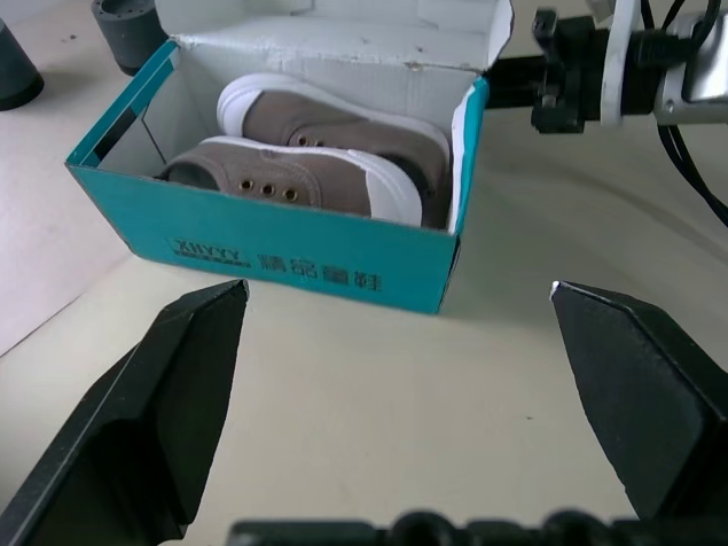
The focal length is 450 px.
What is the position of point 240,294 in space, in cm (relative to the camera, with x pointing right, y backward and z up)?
(-2.7, -9.8, -0.5)

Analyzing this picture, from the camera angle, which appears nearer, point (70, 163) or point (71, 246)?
point (70, 163)

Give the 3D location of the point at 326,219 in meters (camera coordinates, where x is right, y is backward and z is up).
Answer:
(-0.019, -0.228, 0.027)

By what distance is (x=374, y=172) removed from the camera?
25.9 cm

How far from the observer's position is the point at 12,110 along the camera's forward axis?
1.387 feet

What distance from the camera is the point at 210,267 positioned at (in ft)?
0.983

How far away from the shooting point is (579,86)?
256 mm

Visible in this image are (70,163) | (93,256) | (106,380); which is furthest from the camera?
(93,256)

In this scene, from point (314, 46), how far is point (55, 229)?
236mm

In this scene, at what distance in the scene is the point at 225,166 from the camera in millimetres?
269

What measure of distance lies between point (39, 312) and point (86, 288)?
32 millimetres

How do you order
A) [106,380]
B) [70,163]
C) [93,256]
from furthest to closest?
[93,256] > [70,163] > [106,380]

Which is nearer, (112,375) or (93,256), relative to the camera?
(112,375)

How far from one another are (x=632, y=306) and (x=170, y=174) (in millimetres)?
270

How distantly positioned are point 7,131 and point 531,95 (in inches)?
17.60

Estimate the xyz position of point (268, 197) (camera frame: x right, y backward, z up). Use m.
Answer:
(-0.055, -0.262, 0.043)

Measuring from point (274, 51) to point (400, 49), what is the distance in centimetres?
8.7

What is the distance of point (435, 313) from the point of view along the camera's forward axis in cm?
27.9

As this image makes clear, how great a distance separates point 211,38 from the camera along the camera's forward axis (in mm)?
316

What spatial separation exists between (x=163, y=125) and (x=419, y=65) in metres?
0.179

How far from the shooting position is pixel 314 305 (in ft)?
0.939

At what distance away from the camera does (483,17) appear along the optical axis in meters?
0.310
